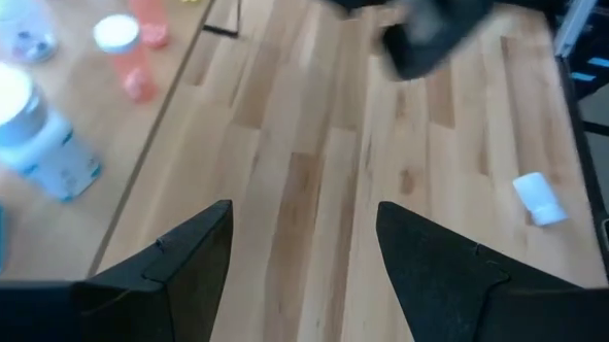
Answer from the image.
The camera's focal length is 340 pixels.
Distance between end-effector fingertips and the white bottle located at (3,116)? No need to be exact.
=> About 15 cm.
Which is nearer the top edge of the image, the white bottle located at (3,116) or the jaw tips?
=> The white bottle located at (3,116).
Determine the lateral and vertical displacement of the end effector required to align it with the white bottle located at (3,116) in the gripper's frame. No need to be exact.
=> Left: 14 cm, then up: 2 cm.
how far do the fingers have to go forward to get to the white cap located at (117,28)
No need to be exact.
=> About 13 cm.
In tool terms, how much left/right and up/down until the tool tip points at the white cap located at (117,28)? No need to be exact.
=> Left: 11 cm, then up: 6 cm.
